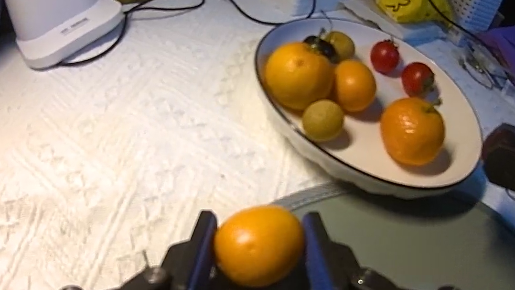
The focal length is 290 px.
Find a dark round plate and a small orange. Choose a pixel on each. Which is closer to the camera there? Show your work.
Dark round plate: at (446, 250), depth: about 14.0 cm
Small orange: at (258, 252), depth: about 9.8 cm
Compare the depths: 9.8 < 14.0
Answer: small orange
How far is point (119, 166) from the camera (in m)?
0.149
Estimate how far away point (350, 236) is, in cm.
14.1
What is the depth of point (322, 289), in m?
0.083
